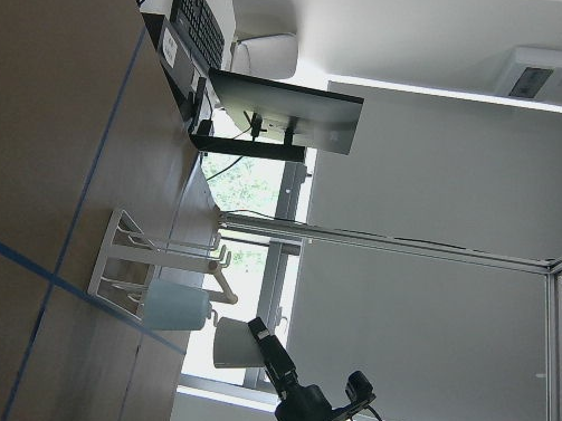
**Where along the depth axis is the spot at (x=457, y=2), counting from the camera?**
88.1 inches

**The spot at (x=175, y=312) and the spot at (x=403, y=314): which is further from the camera?**
the spot at (x=403, y=314)

**depth of the spot at (x=77, y=373)**
28.7 inches

**What distance is there between the spot at (x=297, y=309) and the spot at (x=175, y=312)?**
73.3 inches

